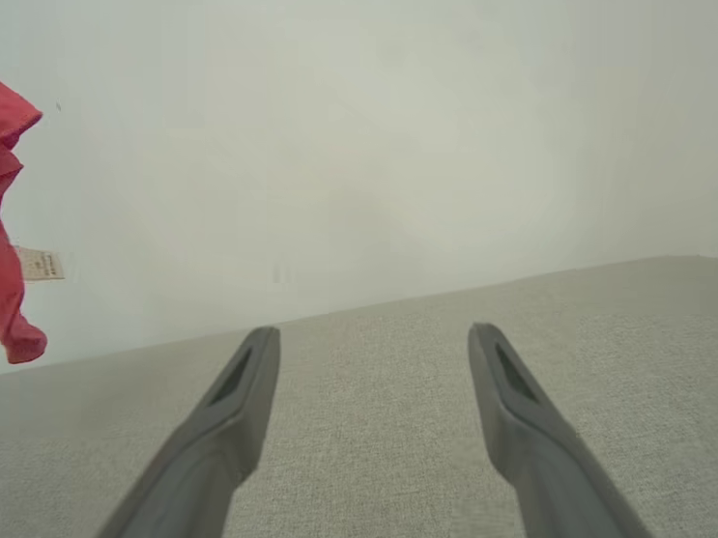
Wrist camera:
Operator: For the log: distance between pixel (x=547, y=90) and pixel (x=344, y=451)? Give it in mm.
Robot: 471mm
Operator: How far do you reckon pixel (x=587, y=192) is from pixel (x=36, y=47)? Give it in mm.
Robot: 646mm
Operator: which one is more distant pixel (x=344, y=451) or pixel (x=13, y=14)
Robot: Pixel (x=13, y=14)
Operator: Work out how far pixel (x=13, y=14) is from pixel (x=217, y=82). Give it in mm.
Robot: 225mm
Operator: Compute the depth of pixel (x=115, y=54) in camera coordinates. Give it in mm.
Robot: 554mm
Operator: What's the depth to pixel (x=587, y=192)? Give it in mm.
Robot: 570mm
